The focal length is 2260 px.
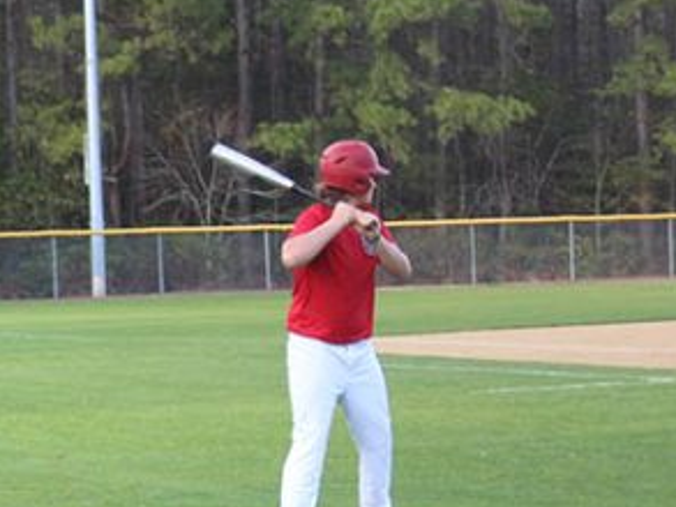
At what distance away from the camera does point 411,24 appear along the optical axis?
221 ft

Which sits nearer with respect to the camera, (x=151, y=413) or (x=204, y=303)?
(x=151, y=413)

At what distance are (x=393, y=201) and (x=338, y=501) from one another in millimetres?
55918

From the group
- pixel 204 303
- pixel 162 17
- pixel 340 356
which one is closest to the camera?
pixel 340 356

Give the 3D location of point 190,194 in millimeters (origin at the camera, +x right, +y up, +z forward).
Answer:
(-4286, 1709, 65757)

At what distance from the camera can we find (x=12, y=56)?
67.3 m

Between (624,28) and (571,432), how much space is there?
56453 millimetres

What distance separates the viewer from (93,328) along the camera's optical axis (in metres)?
36.4

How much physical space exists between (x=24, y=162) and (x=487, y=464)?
5074cm

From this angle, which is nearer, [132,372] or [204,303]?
[132,372]

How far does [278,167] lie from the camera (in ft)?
218

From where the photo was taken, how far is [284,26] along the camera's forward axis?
68373mm

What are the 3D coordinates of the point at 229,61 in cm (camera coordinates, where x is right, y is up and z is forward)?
(-332, 591, 6941)

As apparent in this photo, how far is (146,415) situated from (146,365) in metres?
6.66

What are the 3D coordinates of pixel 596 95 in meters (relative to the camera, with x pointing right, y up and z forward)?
(7.98, 4.92, 71.40)

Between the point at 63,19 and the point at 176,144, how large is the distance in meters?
5.91

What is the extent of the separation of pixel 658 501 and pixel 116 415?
7.39 metres

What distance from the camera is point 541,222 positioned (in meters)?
55.0

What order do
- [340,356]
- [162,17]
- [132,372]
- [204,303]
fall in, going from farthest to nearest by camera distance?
[162,17], [204,303], [132,372], [340,356]

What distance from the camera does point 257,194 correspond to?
219 feet

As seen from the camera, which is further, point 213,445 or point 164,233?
point 164,233

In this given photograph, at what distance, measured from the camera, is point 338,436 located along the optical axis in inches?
696

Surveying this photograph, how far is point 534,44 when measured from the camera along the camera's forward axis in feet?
241
